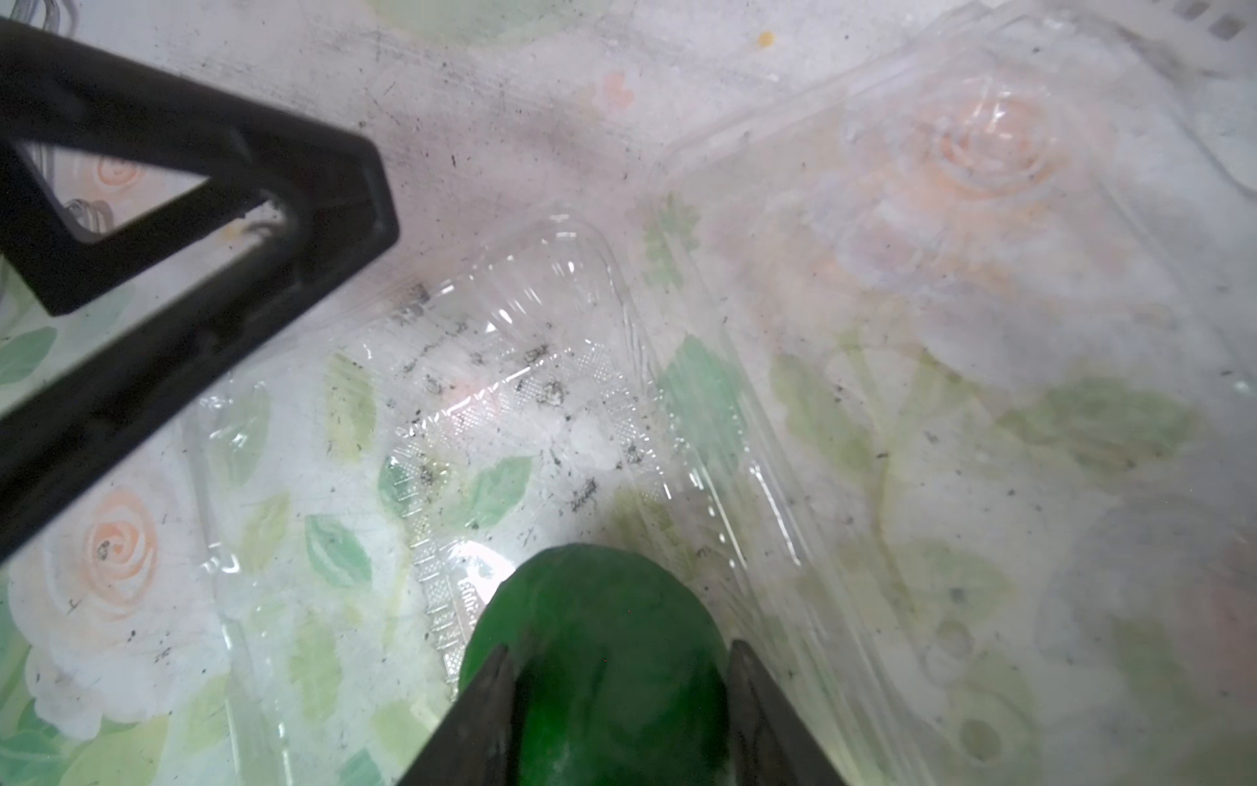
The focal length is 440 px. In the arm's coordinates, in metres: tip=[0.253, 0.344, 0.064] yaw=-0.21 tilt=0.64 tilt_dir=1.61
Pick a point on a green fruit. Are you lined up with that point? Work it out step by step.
Green fruit: at (613, 640)
Spot straight below the gripper: (620, 660)
Gap right in the picture ≈ 0.000 m
Gap up in the picture ≈ 0.006 m
Picture right, in the arm's axes = (cos(yaw), sin(yaw)) = (cos(-0.21), sin(-0.21)) = (0.978, -0.208)
Picture up, in the arm's axes = (-sin(yaw), cos(yaw)) = (0.208, 0.978)
Move = gap right × picture right + gap up × picture up = 0.000 × (0.978, -0.208) + 0.006 × (0.208, 0.978) = (0.001, 0.006) m
Target = tip + move = (0.253, 0.344) + (0.001, 0.006) = (0.254, 0.350) m
Length of the move = √(0.001² + 0.006²) = 0.006 m
Lined up (within 0.02 m)? 0.006 < 0.02, so yes
